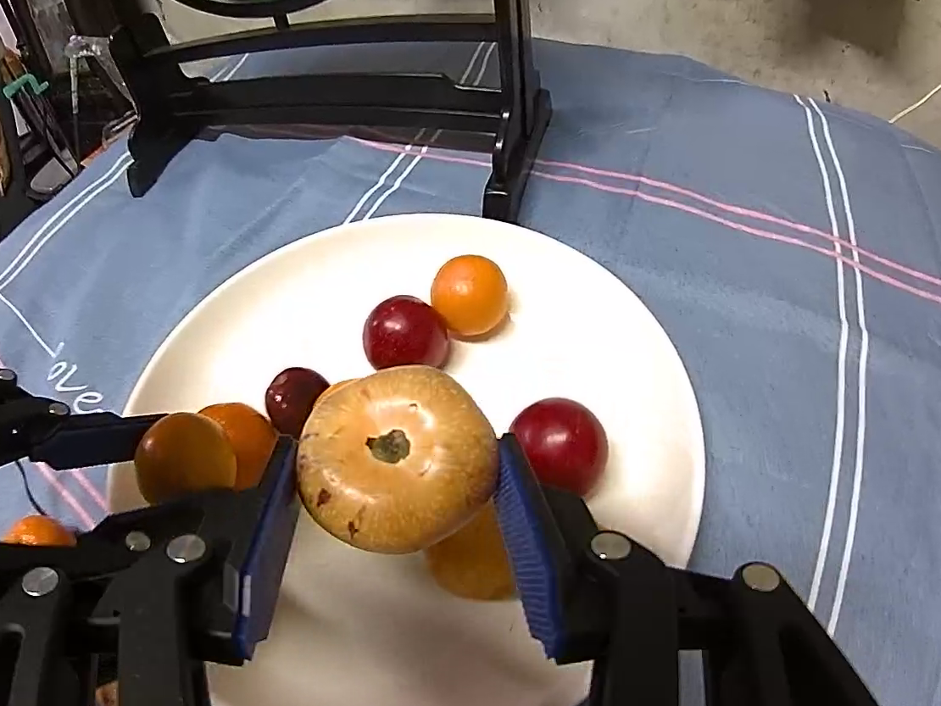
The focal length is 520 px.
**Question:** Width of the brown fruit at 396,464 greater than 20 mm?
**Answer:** Yes

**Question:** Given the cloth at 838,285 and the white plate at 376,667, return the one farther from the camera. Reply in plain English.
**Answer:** The more distant is the cloth.

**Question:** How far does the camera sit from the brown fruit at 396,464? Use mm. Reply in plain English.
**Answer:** 105 mm, roughly.

